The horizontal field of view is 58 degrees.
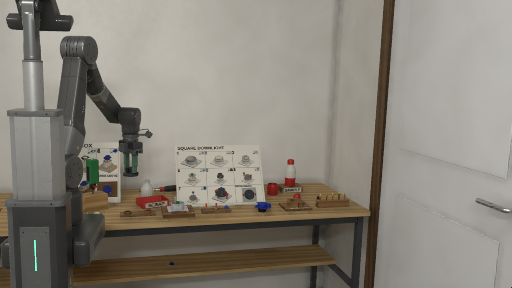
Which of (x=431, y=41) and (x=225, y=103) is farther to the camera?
(x=225, y=103)

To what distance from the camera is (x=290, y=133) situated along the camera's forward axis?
8.600 ft

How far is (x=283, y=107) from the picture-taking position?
2.587 metres

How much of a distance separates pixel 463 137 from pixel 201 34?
1.407 m

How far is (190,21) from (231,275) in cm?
143.6

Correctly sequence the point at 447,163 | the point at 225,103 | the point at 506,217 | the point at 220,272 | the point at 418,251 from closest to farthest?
the point at 506,217
the point at 447,163
the point at 418,251
the point at 220,272
the point at 225,103

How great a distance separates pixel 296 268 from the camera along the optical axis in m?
2.763

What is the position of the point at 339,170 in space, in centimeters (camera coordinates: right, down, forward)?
(47.0, 14.9, 258.6)

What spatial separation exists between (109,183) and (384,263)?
133.0 cm

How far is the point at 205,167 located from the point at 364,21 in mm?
1071

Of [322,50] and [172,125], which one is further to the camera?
[322,50]

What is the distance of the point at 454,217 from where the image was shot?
164.3 cm

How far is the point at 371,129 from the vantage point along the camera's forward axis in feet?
7.345

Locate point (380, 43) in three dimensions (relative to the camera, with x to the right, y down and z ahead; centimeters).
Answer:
(58.3, -47.0, 215.2)

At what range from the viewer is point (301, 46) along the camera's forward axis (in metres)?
2.560

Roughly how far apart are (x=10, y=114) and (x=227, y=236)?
61.64 inches

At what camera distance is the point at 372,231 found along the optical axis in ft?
7.149

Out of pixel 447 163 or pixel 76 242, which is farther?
pixel 447 163

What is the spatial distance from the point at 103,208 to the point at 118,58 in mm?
769

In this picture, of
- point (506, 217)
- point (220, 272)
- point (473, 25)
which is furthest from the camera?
point (220, 272)

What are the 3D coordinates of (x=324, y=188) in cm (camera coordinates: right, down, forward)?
(38.2, 24.8, 256.0)

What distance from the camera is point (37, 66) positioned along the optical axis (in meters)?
1.267

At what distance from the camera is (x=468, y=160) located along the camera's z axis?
1564 mm
